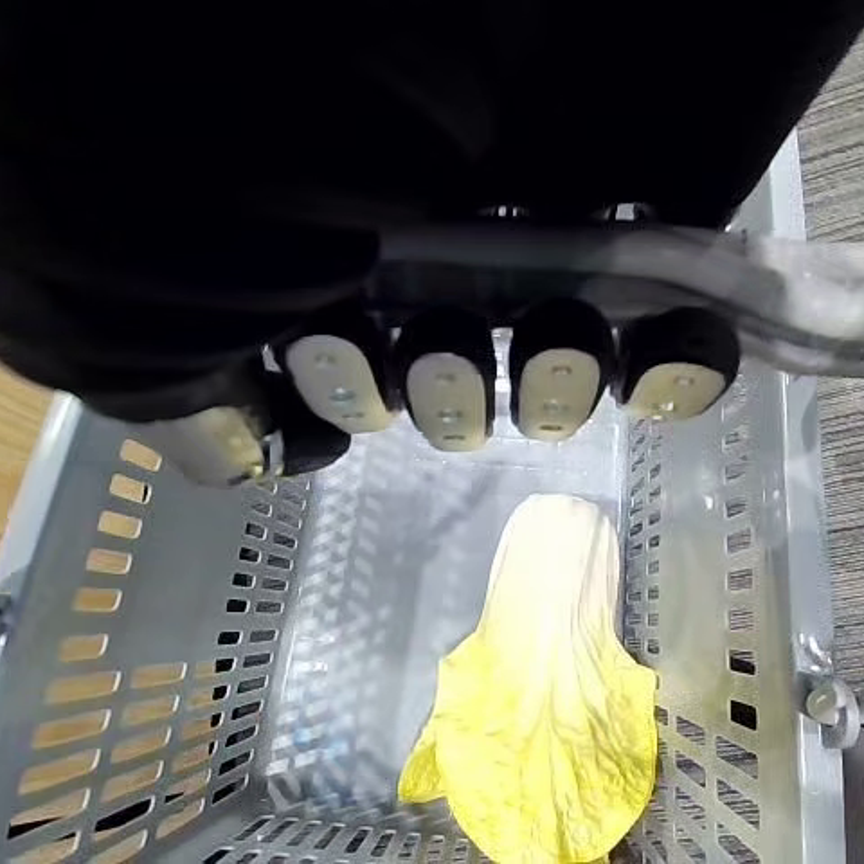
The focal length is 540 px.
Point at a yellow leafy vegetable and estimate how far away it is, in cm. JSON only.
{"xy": [537, 738], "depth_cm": 26.7}
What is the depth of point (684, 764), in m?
0.23
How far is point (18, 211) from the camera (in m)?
0.05
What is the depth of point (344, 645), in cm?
34.3
